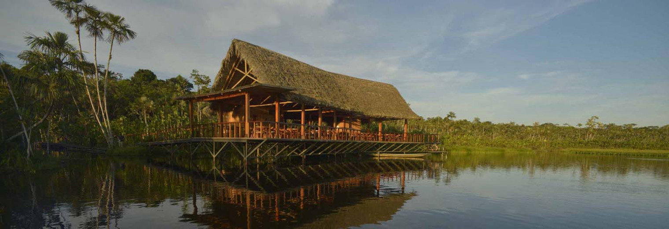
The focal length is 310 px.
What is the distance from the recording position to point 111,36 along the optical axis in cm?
2111

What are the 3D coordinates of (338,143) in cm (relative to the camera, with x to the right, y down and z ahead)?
(29, 202, 2139)

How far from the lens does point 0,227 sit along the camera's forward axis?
6.05 m

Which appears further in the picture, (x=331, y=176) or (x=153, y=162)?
(x=153, y=162)

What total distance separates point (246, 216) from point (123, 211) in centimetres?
309

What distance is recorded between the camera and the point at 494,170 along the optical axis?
65.2 feet

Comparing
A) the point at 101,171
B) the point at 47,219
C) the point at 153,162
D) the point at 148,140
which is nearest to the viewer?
the point at 47,219

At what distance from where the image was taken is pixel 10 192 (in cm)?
924

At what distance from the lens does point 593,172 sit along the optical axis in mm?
19234

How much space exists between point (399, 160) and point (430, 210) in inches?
634

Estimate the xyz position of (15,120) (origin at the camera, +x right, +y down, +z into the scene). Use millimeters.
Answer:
(-15151, 303, 14727)

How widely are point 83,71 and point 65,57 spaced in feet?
17.0

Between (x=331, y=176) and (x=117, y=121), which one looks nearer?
(x=331, y=176)

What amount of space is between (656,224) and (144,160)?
2269 centimetres

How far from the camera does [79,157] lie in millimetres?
19609

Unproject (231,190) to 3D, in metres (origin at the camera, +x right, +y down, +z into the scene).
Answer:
(-3.51, 2.57, 10.54)

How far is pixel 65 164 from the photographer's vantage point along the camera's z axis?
16.3m

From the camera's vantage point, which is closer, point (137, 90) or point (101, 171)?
point (101, 171)

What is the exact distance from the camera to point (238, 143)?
1966 cm

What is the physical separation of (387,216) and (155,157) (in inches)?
725

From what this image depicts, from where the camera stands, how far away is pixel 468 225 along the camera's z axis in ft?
24.8

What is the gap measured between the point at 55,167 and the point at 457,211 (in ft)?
57.6

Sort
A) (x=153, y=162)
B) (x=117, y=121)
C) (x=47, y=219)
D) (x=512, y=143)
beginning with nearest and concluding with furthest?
(x=47, y=219) < (x=153, y=162) < (x=117, y=121) < (x=512, y=143)
